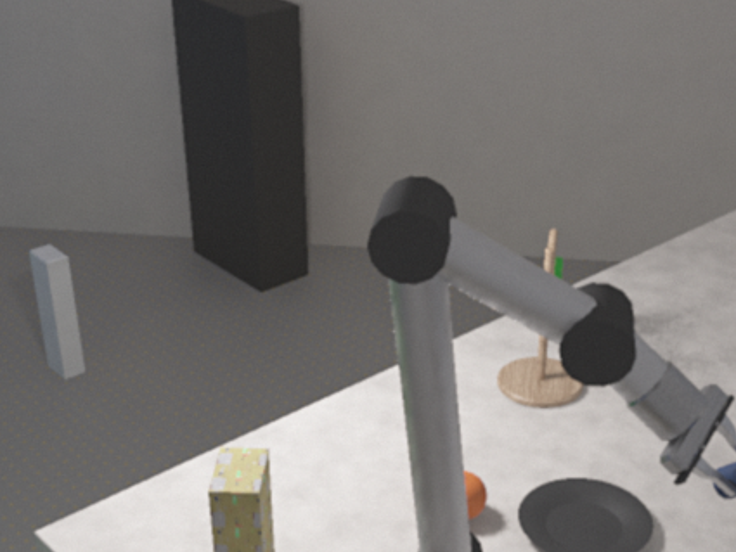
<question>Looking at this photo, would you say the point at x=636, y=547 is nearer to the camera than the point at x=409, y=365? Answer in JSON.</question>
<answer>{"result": false}</answer>
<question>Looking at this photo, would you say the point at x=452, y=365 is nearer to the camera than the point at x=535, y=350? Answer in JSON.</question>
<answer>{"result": true}</answer>
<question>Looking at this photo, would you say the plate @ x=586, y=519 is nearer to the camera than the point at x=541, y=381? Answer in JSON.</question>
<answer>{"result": true}</answer>
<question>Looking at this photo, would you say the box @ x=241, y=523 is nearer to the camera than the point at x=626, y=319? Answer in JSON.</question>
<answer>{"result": false}</answer>
